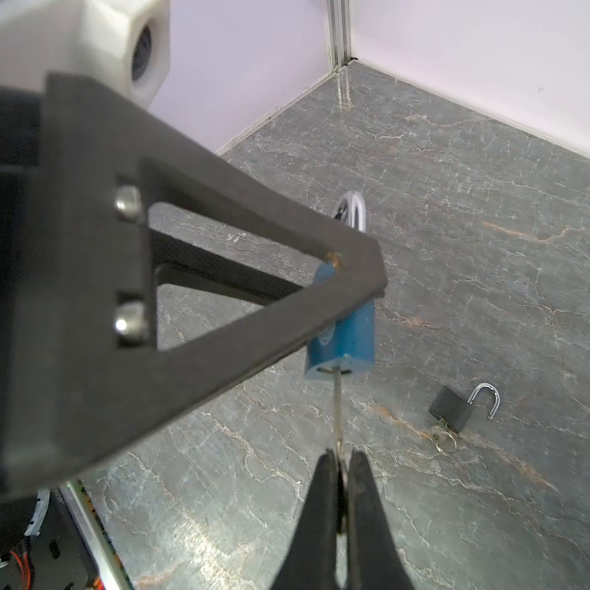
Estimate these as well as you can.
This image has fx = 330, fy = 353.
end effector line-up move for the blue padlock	Right: 0.1 inches, then up: 1.2 inches.
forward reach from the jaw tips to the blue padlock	0.6 inches.
